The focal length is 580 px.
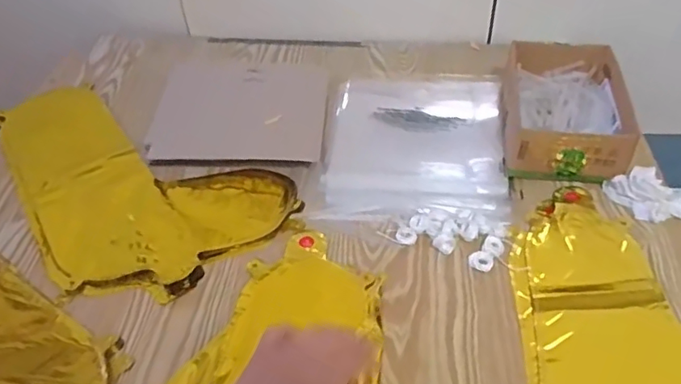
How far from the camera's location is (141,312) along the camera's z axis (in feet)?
1.794

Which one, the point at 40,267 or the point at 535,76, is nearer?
the point at 40,267

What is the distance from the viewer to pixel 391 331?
521 mm

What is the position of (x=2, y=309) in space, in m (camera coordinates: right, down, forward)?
(-0.317, 0.110, 0.548)

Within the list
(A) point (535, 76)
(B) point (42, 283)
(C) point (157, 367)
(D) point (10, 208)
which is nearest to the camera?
(C) point (157, 367)

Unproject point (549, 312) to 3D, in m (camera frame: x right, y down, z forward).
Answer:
(0.191, 0.110, 0.524)

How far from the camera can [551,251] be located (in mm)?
573

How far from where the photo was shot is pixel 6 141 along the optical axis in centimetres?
73.3

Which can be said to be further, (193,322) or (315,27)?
(315,27)

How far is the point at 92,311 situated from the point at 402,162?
36.2 cm

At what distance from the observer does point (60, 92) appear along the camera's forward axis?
2.610 feet

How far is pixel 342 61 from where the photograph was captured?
831mm

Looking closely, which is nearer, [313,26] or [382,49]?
[382,49]

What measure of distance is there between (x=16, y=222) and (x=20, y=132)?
16.1 centimetres

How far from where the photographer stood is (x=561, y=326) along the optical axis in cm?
50.9

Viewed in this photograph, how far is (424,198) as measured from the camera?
0.634m

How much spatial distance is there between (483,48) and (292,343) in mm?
596

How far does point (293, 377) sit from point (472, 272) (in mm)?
233

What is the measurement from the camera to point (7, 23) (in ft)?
3.566

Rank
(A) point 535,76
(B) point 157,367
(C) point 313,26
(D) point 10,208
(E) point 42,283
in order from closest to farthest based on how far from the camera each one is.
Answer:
(B) point 157,367 → (E) point 42,283 → (D) point 10,208 → (A) point 535,76 → (C) point 313,26

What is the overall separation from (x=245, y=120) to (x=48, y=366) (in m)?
0.341

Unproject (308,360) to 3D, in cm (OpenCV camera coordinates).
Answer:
(-2.2, 11.9, 40.9)

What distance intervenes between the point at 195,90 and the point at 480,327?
1.535 ft
